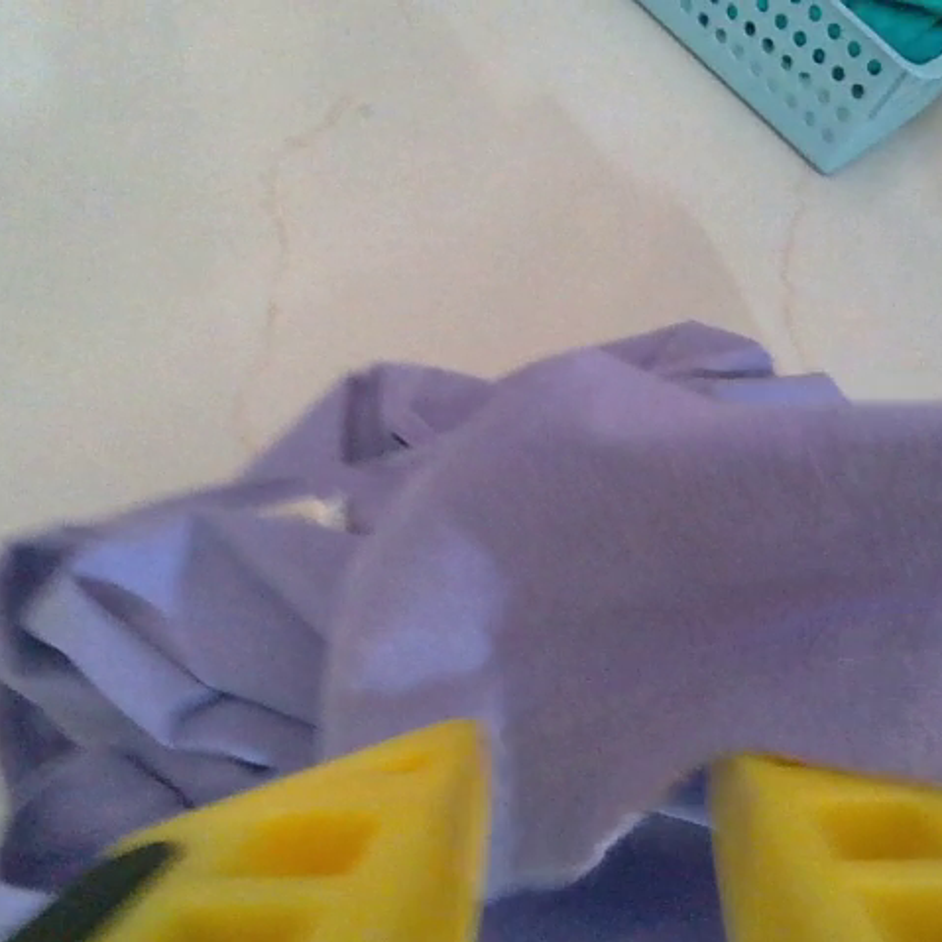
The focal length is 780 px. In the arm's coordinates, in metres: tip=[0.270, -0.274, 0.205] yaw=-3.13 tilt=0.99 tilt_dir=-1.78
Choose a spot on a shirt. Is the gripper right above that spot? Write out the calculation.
Shirt: at (783, 531)
Going straight down, the gripper lands at: (418, 843)
Offset right in the image: about 0.011 m
Offset up in the image: about 0.020 m
Image right, in the arm's axes = (cos(yaw), sin(yaw)) = (cos(-3.13), sin(-3.13)) = (-1.000, -0.012)
Image up, in the arm's axes = (-sin(yaw), cos(yaw)) = (0.012, -1.000)
Move = offset right * image right + offset up * image up = 0.011 * (-1.000, -0.012) + 0.020 * (0.012, -1.000) = (-0.011, -0.020) m
Target = tip + move = (0.270, -0.274) + (-0.011, -0.020) = (0.259, -0.294) m
Distance to move = sqrt((-0.011)^2 + (-0.020)^2) = 0.023 m
Lined up (within 0.02 m)? 0.023 >= 0.02, so no
